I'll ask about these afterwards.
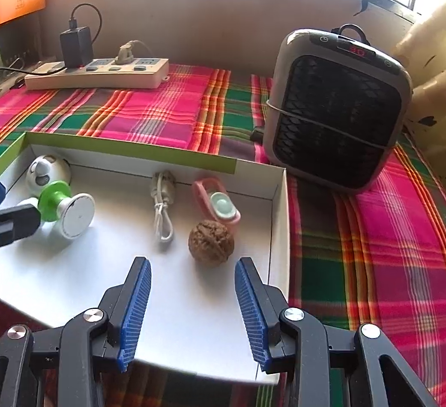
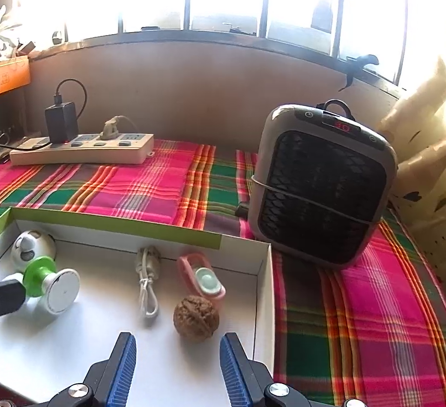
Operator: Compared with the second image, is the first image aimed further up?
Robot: no
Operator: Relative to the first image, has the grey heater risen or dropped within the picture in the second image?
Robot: dropped
